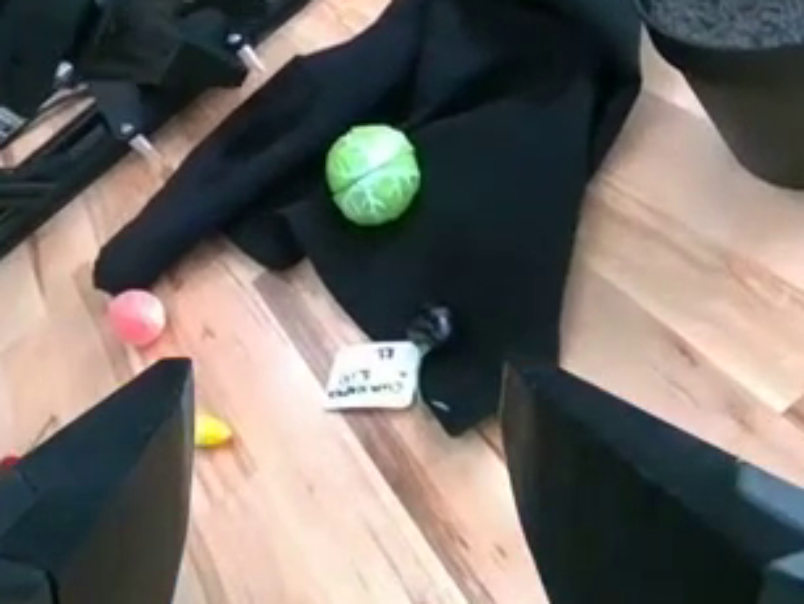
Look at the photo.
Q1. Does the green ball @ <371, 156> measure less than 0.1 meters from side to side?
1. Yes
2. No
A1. 1

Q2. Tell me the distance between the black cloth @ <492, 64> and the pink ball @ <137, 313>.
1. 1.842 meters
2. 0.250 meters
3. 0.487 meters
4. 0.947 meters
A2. 2

